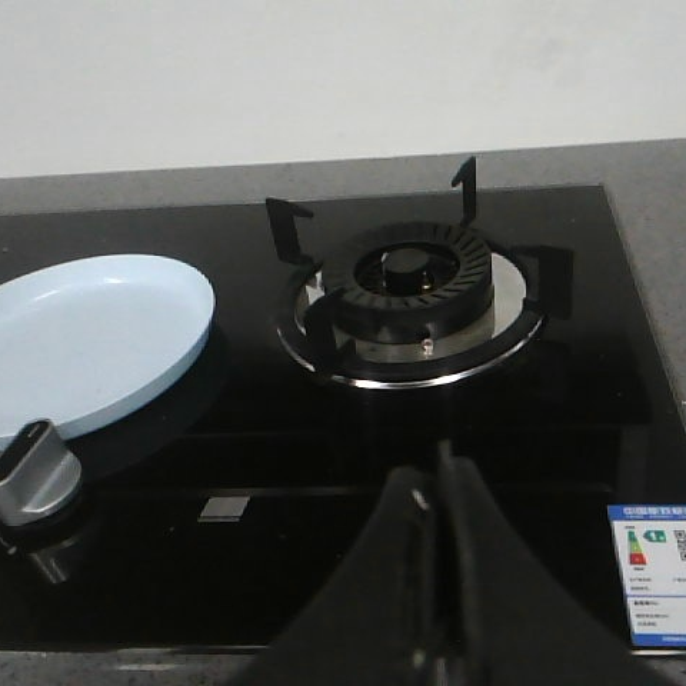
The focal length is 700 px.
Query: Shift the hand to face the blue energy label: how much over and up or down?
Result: right: 0.101 meters, then down: 0.125 meters
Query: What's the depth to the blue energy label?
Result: 0.288 meters
